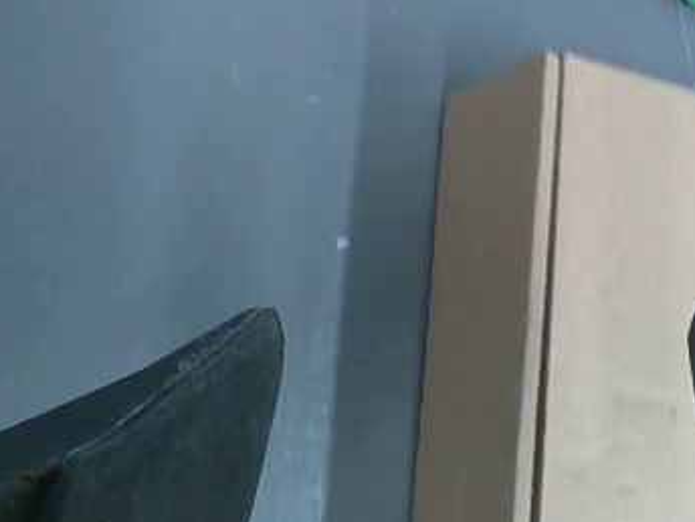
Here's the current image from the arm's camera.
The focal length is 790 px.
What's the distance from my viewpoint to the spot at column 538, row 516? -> About 198 mm.
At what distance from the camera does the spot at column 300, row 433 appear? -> Looks like 239 mm.
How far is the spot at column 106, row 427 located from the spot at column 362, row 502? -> Somewhere around 161 mm.
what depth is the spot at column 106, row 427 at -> I'd estimate 96 mm.
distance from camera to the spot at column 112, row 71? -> Estimated at 224 mm.
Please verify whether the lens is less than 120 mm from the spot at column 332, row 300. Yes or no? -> No
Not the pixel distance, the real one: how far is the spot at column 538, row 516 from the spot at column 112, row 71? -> About 163 mm, straight-line.
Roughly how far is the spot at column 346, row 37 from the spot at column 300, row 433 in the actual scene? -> I get 122 mm.
